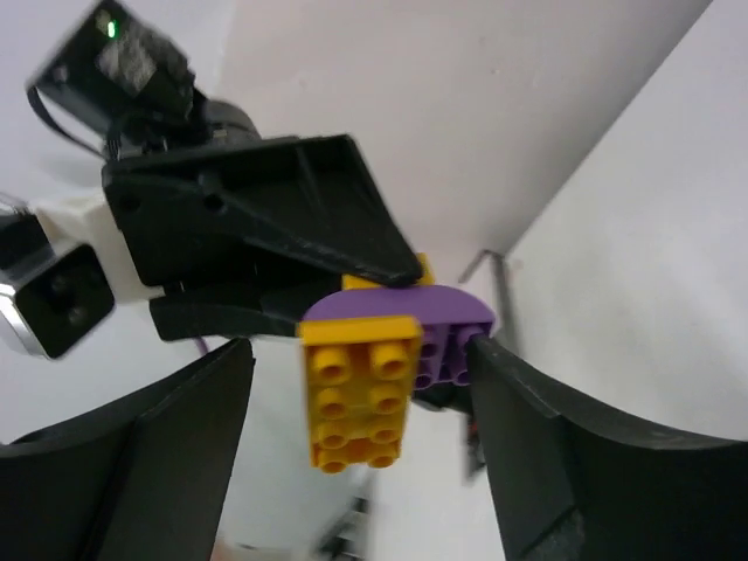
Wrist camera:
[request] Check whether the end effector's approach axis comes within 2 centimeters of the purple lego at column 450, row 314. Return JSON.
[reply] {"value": false}
